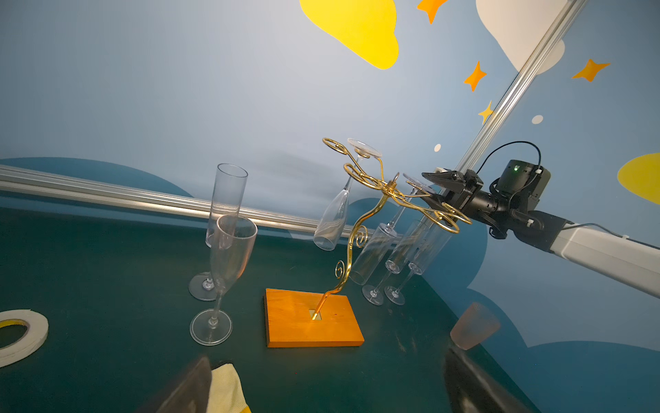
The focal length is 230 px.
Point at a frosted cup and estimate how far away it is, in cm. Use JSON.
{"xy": [473, 326], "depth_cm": 60.8}
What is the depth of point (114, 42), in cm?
36.1
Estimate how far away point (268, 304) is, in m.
0.454
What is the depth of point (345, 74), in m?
0.516
